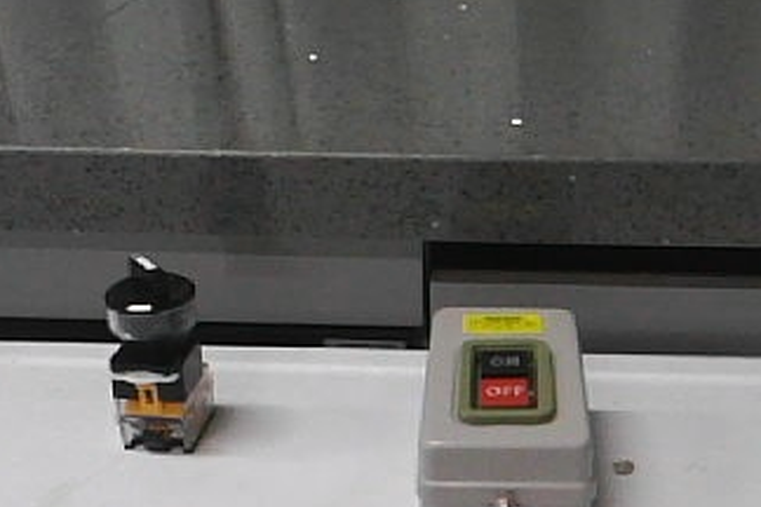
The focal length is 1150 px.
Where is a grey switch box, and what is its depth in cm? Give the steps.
Location: (506, 433)
Edge pixels: (421, 434), (590, 434)
Apparent span = 590 - 421 = 169 px
Actual span ≈ 5.6 cm
Depth = focal length · actual span / apparent span = 1150 · 5.6 / 169 = 38.1 cm
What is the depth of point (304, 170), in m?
0.49
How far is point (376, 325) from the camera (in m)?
0.54
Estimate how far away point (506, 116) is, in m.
0.54
